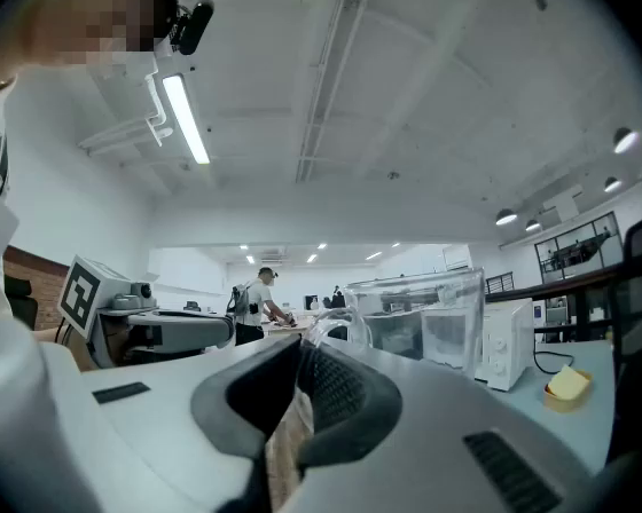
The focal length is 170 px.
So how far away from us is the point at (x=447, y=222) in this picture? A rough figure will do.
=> The point at (x=447, y=222) has a depth from the camera of 4.2 m.
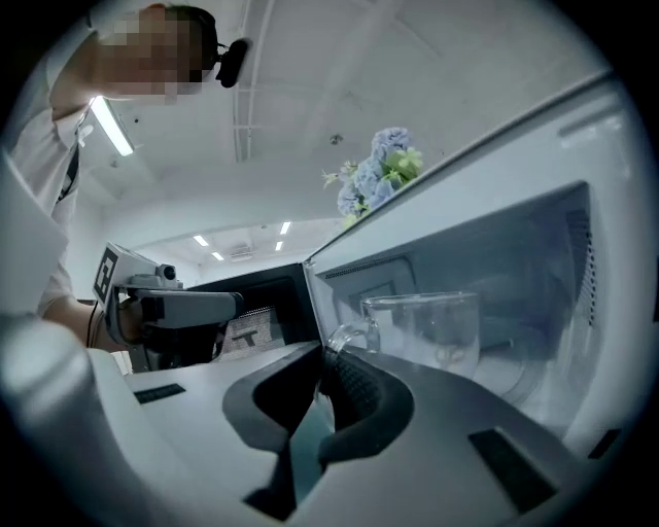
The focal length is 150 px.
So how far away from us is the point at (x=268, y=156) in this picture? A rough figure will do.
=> The point at (x=268, y=156) has a depth from the camera of 2.6 m.
